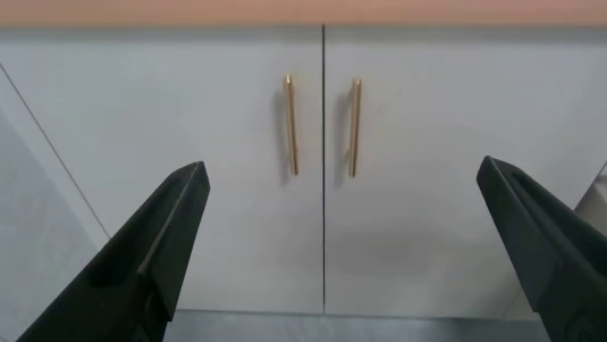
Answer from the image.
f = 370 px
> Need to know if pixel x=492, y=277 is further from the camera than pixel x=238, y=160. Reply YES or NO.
YES
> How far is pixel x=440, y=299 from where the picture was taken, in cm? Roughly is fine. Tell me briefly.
Measured from the camera, pixel x=440, y=299 is 75 centimeters away.
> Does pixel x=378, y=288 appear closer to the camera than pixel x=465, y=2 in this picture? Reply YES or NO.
NO
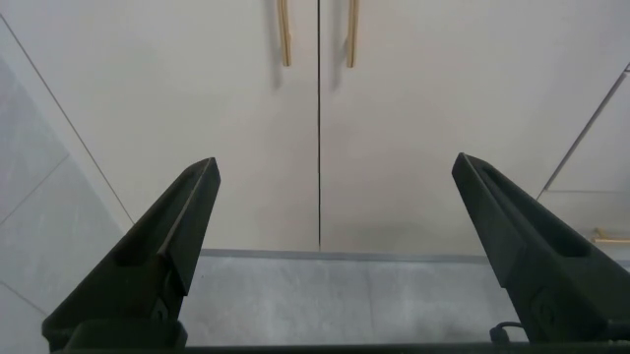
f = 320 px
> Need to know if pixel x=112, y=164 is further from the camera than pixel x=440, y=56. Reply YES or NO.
YES
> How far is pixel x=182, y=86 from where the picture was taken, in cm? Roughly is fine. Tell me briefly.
Measured from the camera, pixel x=182, y=86 is 43 centimeters away.
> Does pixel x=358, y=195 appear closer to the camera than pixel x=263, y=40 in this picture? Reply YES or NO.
NO
